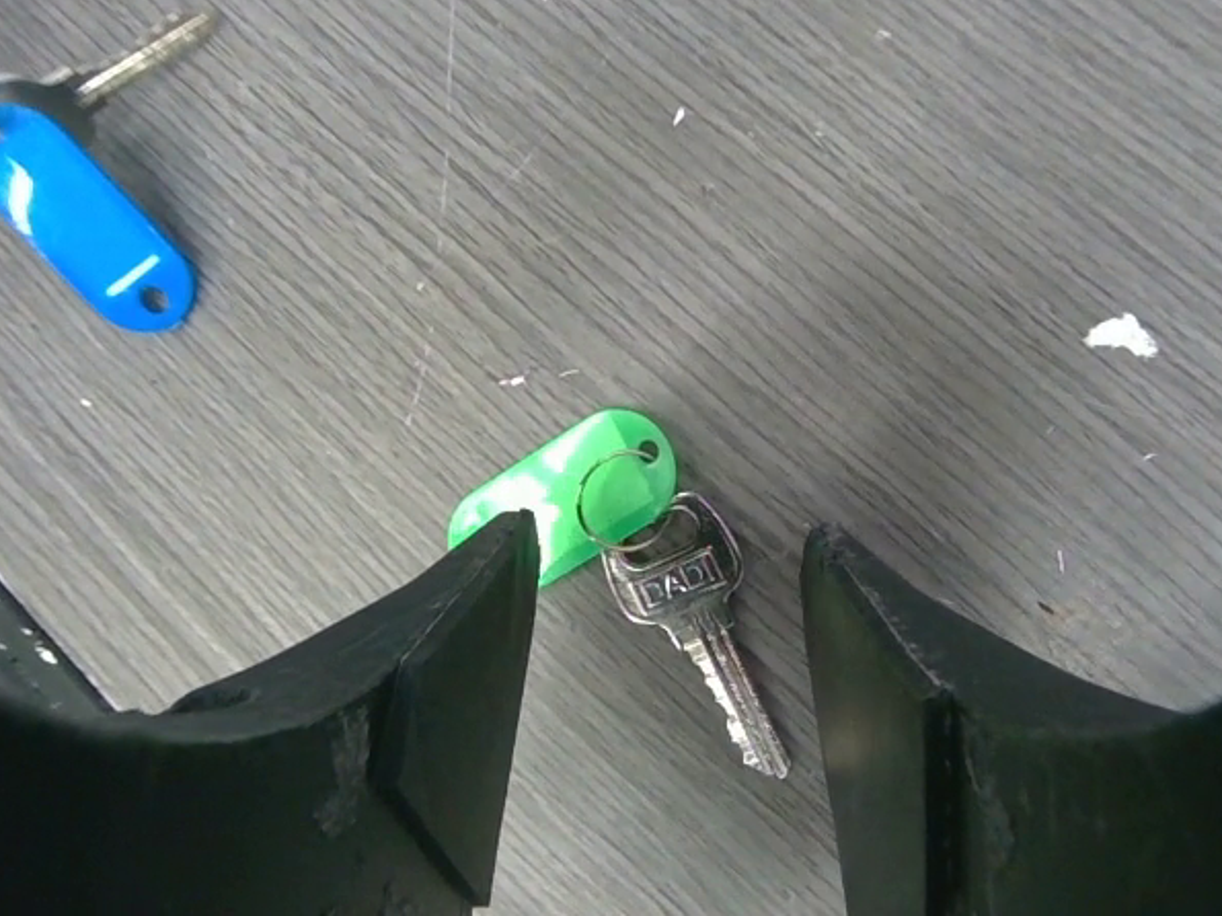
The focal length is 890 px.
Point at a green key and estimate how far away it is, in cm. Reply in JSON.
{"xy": [613, 459], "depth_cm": 15.4}
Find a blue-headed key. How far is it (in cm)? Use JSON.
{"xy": [19, 126], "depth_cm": 15.9}
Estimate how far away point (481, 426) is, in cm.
16.8
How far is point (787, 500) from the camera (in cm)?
15.5
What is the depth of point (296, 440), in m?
0.177
